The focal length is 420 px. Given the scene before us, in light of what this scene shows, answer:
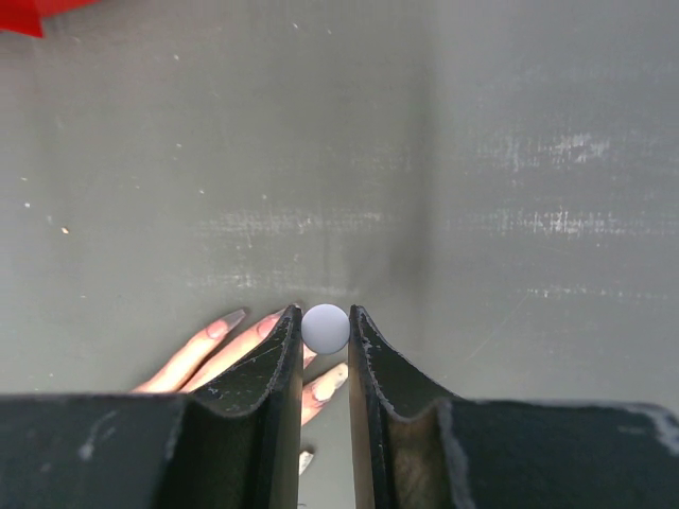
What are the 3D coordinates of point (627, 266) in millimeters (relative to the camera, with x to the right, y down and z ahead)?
(108, 3, 155)

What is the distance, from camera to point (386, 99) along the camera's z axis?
0.163 meters

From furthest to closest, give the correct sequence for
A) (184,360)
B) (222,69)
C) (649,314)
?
(184,360) > (222,69) > (649,314)

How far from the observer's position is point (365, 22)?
6.24 inches

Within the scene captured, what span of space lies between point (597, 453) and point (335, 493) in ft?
0.726

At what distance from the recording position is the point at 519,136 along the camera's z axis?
0.154 metres

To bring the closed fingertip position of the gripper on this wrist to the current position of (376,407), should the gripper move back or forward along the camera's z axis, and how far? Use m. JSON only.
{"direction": "back", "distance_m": 0.083}

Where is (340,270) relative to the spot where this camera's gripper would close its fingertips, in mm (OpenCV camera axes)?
(4, -14, 39)

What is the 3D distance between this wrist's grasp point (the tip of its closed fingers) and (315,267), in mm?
45

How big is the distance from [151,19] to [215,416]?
20.0 centimetres

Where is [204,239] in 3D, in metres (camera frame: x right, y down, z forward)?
(-0.066, -0.009, 0.203)

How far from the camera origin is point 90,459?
3.1 centimetres

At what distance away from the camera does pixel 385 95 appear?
0.536 ft

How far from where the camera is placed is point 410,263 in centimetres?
17.8

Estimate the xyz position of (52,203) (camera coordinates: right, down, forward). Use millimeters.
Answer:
(-157, -30, 224)

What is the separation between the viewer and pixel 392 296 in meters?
0.184

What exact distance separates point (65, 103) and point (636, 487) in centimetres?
25.5

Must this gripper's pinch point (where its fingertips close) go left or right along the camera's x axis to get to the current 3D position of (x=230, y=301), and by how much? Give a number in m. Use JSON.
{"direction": "left", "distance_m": 0.051}

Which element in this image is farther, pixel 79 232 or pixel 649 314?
pixel 79 232

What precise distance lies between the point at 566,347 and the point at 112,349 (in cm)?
23.6

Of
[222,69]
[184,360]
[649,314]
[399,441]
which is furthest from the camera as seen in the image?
[184,360]

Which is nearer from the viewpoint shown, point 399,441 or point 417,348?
point 399,441

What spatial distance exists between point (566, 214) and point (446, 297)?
0.185ft

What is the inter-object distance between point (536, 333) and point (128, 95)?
21.2 centimetres

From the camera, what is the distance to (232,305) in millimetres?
209

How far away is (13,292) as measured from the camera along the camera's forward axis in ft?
0.824

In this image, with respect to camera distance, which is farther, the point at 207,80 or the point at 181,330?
the point at 181,330
